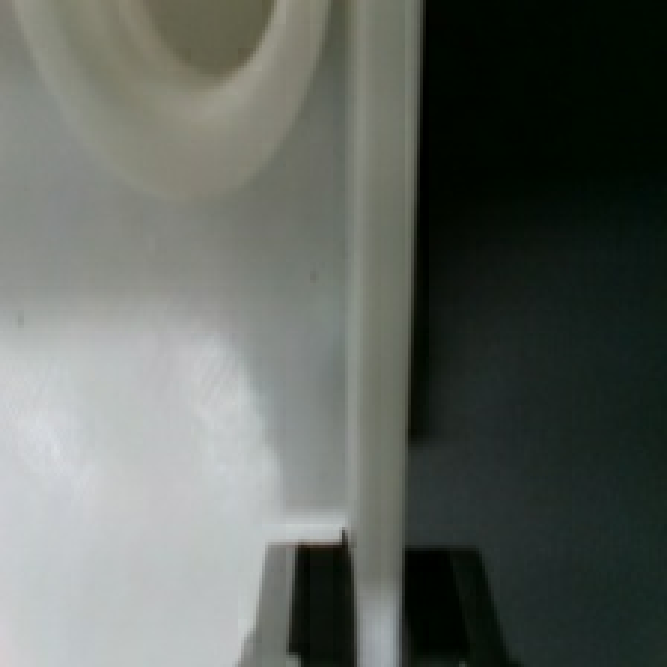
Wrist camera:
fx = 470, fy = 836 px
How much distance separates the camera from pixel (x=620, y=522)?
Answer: About 12.1 cm
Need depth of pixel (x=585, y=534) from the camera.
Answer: About 12.2 cm
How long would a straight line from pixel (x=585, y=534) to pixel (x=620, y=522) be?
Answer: About 0.9 cm
